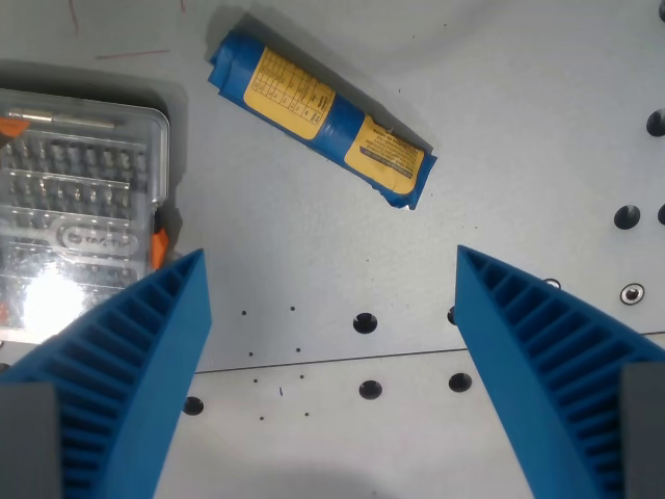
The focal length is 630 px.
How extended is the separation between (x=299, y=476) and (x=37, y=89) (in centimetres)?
35.2

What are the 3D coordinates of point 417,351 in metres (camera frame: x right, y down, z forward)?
(0.062, 0.073, 0.477)

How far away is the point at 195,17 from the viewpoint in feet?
1.237

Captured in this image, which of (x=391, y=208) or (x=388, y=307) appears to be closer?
(x=391, y=208)

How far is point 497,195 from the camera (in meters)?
0.426

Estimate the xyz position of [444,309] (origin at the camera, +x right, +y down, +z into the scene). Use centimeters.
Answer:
(8.0, 3.9, 46.1)

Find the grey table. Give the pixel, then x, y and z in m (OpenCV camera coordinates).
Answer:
(520, 125), at (0.118, -0.084, 0.406)

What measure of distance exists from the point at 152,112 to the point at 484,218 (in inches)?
8.98

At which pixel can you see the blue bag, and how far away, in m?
[320,116], 0.374 m

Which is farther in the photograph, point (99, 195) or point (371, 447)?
point (371, 447)

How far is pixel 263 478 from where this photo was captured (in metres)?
0.528

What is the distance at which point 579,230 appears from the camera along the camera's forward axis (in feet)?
1.432

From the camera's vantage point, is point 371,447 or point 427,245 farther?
point 371,447

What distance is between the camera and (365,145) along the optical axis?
1.255ft

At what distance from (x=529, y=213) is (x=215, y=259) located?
220 mm

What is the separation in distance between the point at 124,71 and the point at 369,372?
0.896 feet

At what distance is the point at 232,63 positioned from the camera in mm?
362

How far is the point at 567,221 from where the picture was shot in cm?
43.4

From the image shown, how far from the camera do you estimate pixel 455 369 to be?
48.3 cm
